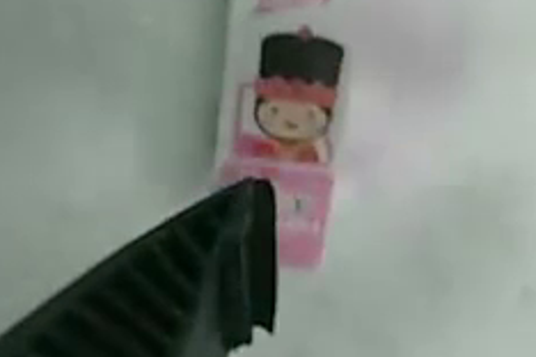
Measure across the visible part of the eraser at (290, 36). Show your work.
Real span ≈ 1.9 cm
Endpoints: (226, 28), (358, 45)
Span in the image = √((358 - 226)² + (45 - 28)²) = 133 px
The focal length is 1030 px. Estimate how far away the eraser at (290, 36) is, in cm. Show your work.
Distance = focal length · real span / span in the image = 1030 · 1.9 / 133 = 14.7 cm
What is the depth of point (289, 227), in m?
0.155
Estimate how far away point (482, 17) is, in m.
0.154
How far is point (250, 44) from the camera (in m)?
0.144
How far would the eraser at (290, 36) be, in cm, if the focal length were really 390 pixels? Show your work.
Distance = focal length · real span / span in the image = 390 · 1.9 / 133 = 5.6 cm
